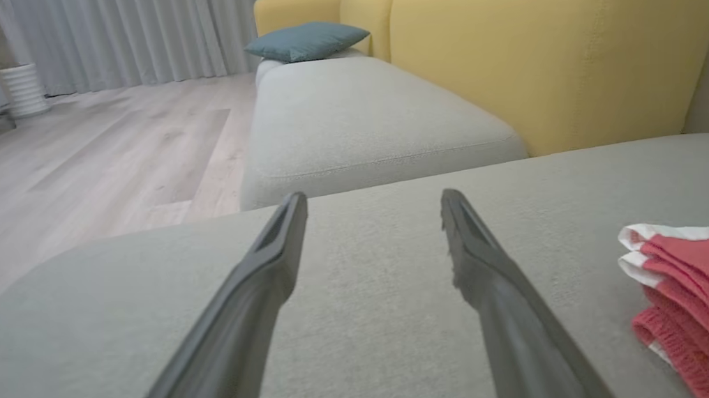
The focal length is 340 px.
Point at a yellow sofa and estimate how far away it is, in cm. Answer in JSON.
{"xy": [553, 31], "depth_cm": 61.6}
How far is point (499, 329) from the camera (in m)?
0.067
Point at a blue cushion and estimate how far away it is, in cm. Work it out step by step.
Pixel: (306, 40)
Edges: (245, 49), (369, 34)
Size in pixels = sqrt((369 - 245)^2 + (49 - 34)^2) = 125 px
True size: about 63.9 cm
Distance = focal length * true size / size in pixels = 340 * 63.9 / 125 = 173.8 cm
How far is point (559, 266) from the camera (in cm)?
27.5
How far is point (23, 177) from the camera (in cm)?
145.4
